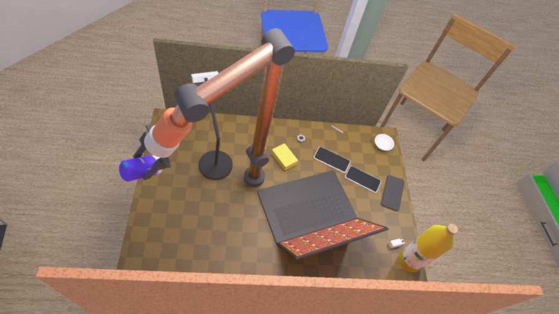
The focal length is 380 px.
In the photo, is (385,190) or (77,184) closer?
(385,190)

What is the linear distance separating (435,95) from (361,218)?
4.792ft

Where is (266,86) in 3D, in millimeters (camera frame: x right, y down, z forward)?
(-37, -194, 1048)

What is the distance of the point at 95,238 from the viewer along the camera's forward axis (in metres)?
2.193

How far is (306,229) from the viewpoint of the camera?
1.408 m

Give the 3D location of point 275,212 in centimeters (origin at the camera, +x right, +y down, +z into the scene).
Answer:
(-1.5, 20.7, 142.9)

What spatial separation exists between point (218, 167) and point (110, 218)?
113.3cm

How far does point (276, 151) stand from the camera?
154.4 centimetres

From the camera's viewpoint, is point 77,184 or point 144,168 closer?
point 144,168

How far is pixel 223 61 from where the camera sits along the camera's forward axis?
166.2cm

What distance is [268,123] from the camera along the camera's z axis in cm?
118.0

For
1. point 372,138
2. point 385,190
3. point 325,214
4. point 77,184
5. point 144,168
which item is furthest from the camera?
point 77,184

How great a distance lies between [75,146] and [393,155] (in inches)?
79.29

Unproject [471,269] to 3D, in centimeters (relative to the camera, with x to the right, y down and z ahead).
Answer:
(120.2, 70.5, 239.0)

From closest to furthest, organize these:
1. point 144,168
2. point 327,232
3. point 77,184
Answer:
point 144,168 < point 327,232 < point 77,184

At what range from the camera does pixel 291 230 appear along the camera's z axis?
1.397 meters

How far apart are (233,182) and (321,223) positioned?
377 millimetres

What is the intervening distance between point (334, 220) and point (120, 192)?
4.951ft

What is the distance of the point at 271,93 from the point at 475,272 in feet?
6.642

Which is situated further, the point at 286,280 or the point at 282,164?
the point at 282,164

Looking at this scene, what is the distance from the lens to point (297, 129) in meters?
1.669

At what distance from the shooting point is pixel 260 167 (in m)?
1.405

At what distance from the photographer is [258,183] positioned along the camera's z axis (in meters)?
1.466
